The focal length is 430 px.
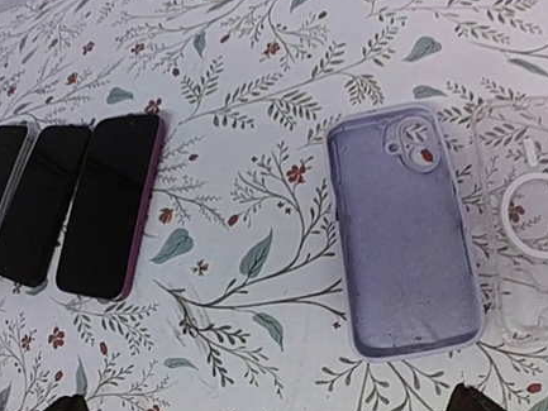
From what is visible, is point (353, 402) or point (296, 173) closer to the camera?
point (353, 402)

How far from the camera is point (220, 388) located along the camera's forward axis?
24.3 centimetres

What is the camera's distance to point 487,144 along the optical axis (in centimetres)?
24.9

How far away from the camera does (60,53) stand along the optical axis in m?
0.418

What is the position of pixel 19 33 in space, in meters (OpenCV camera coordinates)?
(-0.337, -0.230, 0.474)

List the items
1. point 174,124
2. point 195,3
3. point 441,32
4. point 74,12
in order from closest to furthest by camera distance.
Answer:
point 441,32, point 174,124, point 195,3, point 74,12

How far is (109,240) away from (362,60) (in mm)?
225

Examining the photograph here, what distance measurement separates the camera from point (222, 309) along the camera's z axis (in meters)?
0.261

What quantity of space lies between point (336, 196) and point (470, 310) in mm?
105

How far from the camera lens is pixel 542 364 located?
0.195m

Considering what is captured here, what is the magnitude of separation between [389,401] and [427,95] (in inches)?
7.65

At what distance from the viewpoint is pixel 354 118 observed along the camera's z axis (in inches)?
10.66

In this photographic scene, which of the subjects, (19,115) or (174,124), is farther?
(19,115)

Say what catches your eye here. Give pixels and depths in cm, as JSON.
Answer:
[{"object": "magenta-rimmed phone", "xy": [112, 205], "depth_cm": 30.5}, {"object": "counter", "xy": [272, 28], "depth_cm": 33.4}, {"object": "lavender phone case", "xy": [405, 233], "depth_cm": 24.5}]

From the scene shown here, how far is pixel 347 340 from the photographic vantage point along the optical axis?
23.3cm

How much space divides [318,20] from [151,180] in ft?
0.593

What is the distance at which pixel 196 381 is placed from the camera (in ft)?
0.817

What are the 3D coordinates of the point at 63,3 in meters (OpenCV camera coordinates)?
(-0.266, -0.259, 0.464)
